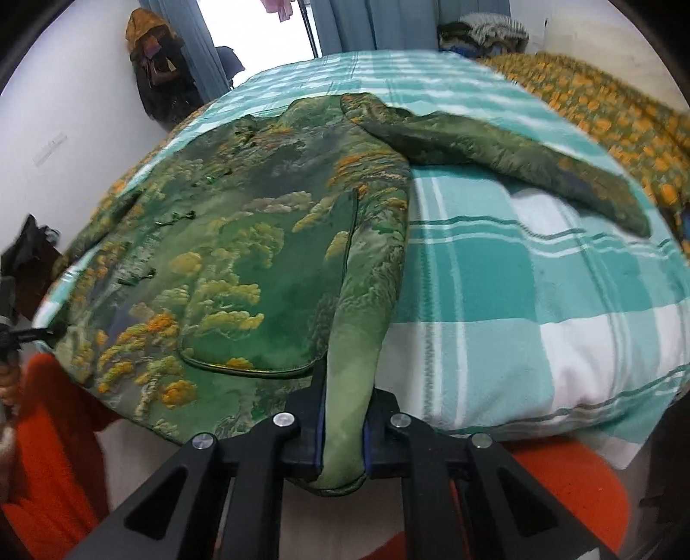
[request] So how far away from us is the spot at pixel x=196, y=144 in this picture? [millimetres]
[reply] 450
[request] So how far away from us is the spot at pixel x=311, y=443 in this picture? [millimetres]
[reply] 71
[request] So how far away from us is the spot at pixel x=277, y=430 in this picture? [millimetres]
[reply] 70
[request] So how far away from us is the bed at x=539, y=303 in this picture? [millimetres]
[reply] 169
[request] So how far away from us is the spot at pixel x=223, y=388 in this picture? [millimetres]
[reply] 137
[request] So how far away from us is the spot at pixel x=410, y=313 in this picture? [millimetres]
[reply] 183
